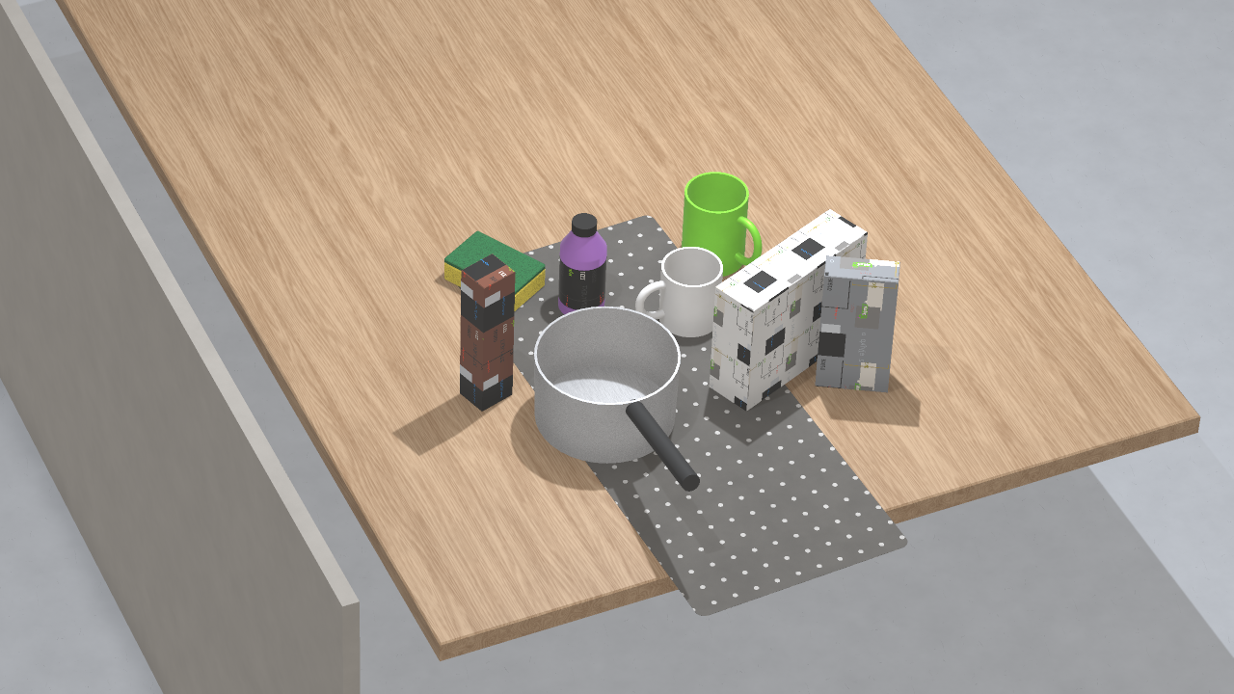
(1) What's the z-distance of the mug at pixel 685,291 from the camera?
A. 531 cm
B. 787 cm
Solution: A
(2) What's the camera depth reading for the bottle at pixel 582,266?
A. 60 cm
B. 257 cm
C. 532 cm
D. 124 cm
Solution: C
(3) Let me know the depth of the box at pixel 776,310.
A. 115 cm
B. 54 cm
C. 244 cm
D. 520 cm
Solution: D
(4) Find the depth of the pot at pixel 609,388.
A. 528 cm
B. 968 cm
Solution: A
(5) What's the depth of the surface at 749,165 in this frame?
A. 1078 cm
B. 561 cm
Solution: B
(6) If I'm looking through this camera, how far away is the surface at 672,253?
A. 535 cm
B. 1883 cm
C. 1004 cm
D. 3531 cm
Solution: A
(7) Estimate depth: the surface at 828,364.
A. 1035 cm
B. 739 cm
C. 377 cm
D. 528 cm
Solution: D
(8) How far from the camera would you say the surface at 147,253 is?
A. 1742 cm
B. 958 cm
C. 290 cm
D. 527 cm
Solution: D
